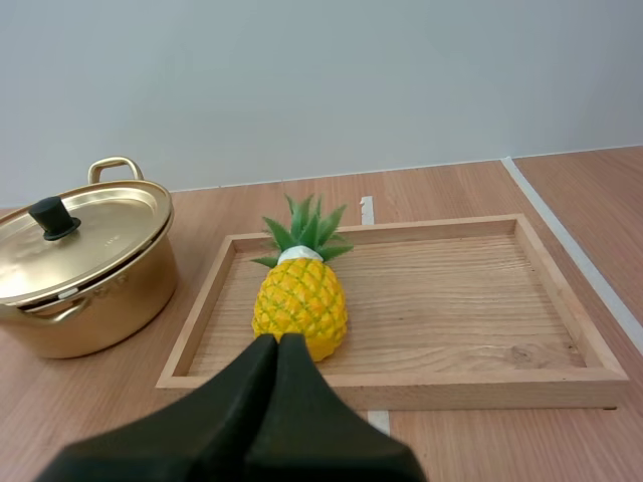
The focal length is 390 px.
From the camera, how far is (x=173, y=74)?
0.42m

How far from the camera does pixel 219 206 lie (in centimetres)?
46.3

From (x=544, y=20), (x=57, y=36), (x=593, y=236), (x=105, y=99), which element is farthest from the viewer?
(x=105, y=99)

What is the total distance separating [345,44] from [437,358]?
31.5 centimetres

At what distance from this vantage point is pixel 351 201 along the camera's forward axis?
429 millimetres

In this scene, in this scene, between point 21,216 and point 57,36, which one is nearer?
point 21,216

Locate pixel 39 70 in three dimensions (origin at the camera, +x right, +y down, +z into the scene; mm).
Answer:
(-312, -191, 423)

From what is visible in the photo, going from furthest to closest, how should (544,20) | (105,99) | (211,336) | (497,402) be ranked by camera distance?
(105,99), (544,20), (211,336), (497,402)

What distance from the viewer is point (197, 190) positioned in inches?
19.91

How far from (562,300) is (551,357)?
0.04 metres

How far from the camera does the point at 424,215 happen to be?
1.268 ft

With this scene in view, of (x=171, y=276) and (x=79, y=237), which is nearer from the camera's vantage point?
(x=79, y=237)

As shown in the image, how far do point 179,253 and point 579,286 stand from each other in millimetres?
352

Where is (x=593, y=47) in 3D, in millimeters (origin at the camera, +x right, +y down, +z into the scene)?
(265, -194, 380)

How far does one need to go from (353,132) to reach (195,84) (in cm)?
18.2

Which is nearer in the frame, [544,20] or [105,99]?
[544,20]

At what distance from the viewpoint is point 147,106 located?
44.2cm

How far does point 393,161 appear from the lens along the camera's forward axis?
1.535 feet

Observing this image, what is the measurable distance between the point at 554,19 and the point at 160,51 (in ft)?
1.28

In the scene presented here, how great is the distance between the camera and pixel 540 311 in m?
0.26

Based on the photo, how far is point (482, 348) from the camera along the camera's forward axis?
242mm

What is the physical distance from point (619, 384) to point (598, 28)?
34.4cm

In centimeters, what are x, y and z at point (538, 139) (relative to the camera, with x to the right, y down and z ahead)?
(24.4, -12.1, 44.0)
